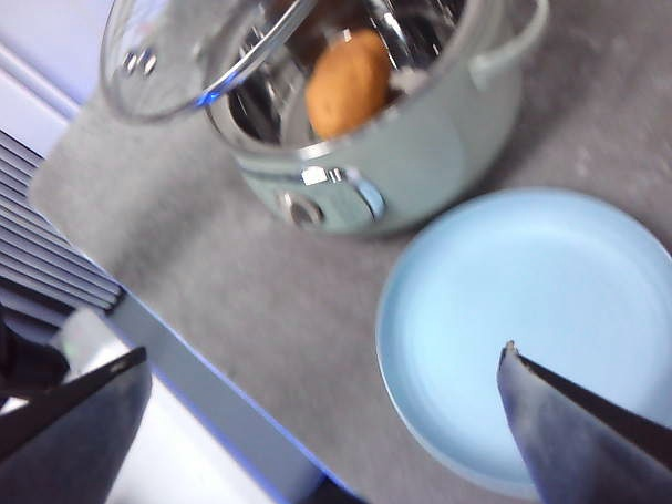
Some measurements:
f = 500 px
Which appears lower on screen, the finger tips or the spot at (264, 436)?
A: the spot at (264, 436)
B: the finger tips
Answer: A
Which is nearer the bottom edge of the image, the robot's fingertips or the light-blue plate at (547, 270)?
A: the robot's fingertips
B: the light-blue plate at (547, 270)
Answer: A
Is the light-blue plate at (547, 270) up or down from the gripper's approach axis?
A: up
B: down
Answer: B
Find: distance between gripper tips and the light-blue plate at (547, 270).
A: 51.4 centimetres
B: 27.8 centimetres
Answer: B
